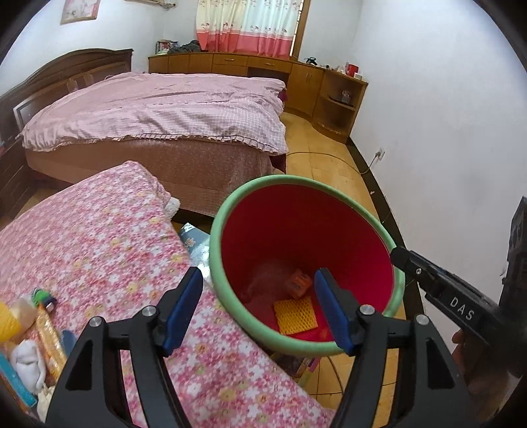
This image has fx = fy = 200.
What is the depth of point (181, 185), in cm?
73.2
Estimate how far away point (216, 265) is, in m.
0.188
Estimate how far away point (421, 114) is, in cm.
83.3
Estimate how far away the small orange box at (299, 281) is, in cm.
41.5
